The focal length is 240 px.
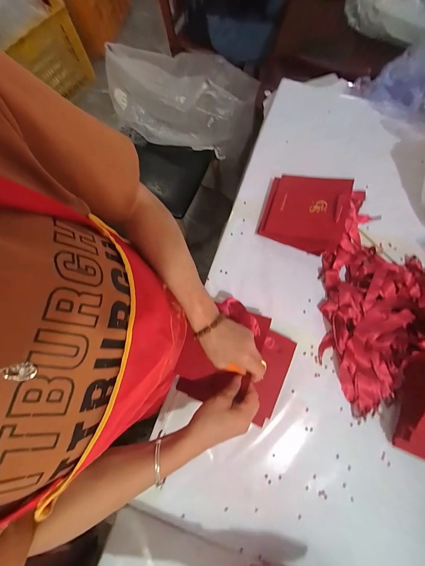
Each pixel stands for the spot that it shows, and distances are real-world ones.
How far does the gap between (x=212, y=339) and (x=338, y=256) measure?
1.021ft

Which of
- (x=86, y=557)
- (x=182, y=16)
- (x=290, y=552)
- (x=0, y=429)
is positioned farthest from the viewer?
(x=182, y=16)

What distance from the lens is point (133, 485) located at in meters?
0.275

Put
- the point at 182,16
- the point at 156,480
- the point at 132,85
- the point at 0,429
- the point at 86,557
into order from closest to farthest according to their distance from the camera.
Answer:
the point at 0,429 → the point at 156,480 → the point at 86,557 → the point at 132,85 → the point at 182,16

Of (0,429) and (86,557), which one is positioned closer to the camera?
(0,429)

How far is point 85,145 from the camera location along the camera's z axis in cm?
21.3

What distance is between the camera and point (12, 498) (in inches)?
5.33

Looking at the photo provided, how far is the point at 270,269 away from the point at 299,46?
128.1 centimetres

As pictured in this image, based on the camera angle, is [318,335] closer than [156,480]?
No

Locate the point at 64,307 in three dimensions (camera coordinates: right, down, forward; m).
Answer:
(-0.092, 0.015, 0.146)

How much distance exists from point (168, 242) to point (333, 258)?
349 mm

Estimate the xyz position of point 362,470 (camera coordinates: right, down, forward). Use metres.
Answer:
(0.252, 0.316, 0.396)

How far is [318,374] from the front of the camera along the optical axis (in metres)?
0.435

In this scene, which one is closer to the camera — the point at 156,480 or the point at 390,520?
the point at 156,480

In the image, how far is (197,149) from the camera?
3.456 ft

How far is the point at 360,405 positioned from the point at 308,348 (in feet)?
0.401

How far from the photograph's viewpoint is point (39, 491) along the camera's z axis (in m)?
0.149

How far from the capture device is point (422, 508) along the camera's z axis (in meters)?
0.383

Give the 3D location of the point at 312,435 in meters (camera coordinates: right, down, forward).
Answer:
(0.177, 0.269, 0.414)

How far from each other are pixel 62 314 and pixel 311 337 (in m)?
0.423

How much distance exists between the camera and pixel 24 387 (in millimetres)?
137

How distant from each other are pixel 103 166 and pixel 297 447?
0.512m

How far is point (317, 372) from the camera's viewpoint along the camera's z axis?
436 millimetres
